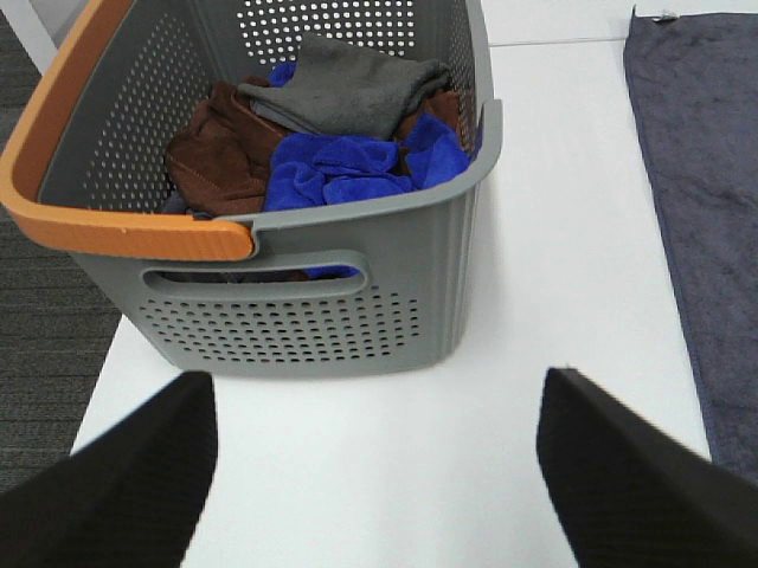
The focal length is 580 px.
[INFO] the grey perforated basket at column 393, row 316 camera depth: 0.353 m
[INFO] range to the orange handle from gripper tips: 0.183 m
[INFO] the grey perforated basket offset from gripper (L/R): right 0.013 m
